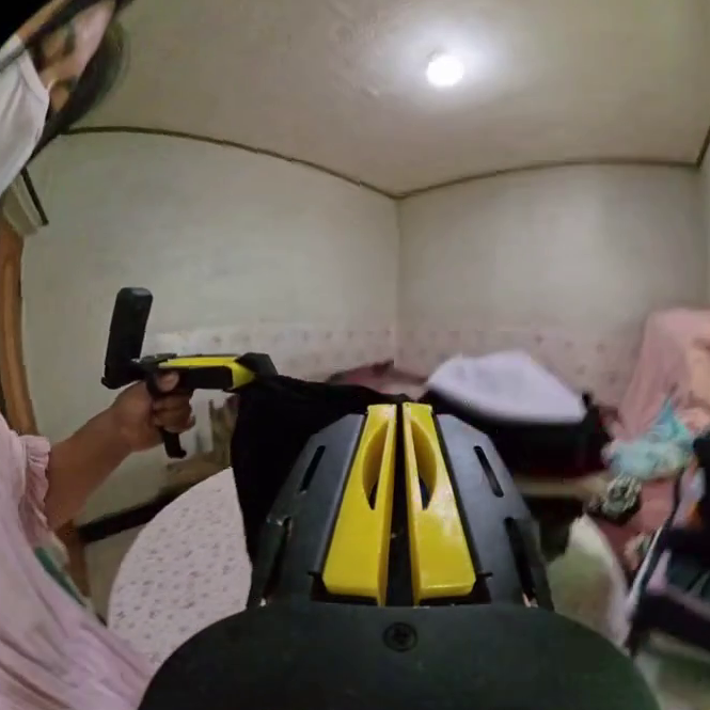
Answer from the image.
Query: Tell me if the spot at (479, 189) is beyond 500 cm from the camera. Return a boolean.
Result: false
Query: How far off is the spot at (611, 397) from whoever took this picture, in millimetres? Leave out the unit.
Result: 2056
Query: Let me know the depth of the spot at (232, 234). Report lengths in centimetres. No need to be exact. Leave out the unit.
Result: 267
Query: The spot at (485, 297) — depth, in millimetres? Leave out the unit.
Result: 3001
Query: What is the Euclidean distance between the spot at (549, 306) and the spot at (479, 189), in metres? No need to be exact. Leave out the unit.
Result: 1.50
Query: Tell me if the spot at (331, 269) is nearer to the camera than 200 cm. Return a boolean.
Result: false
